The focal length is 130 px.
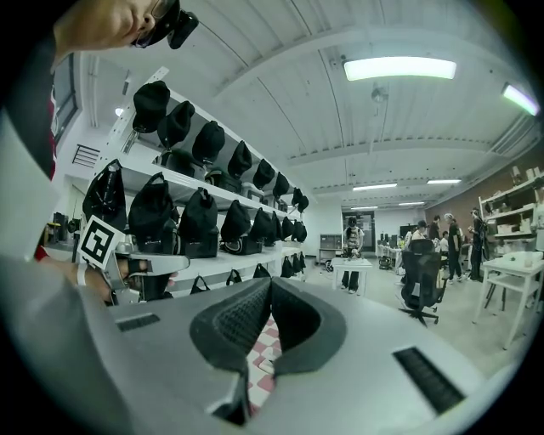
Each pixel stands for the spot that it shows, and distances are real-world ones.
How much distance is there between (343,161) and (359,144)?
59.7 cm

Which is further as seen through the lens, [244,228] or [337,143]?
[337,143]

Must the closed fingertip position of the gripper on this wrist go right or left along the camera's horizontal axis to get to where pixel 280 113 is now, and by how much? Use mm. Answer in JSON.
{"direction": "right", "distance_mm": 138}

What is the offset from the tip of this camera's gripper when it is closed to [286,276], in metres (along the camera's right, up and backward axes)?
(0.163, -0.549, -1.079)

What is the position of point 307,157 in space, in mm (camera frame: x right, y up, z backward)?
(755, 1203, -2481)

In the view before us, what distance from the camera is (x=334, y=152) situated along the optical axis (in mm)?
2186

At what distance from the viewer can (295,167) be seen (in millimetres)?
2867

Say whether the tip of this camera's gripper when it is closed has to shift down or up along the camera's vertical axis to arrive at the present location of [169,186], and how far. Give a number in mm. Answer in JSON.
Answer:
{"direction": "up", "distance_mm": 191}

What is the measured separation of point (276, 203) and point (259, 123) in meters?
1.366

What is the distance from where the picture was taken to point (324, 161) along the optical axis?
2.417m

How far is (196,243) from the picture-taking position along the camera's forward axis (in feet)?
2.383

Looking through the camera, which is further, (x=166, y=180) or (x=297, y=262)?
(x=297, y=262)

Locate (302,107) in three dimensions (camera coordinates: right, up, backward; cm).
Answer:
(42.4, 146.9, -141.4)

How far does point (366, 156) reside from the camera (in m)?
2.215

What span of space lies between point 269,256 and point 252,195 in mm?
562

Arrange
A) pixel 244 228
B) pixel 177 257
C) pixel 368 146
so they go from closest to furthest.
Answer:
pixel 177 257, pixel 244 228, pixel 368 146

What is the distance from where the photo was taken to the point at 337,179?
3467mm

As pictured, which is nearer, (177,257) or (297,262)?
(177,257)

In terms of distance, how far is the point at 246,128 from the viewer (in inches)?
72.95

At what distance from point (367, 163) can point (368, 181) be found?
1.101 metres

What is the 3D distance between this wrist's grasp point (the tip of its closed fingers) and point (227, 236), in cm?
64.8

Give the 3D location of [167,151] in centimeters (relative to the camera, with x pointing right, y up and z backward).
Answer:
(-56.8, 34.9, -54.5)

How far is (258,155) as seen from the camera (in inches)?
38.93

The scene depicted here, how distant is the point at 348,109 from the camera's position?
1294 millimetres

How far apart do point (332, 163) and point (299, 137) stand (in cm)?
114.8

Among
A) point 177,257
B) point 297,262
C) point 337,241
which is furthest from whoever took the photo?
point 337,241

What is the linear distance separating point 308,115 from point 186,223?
79.96 inches
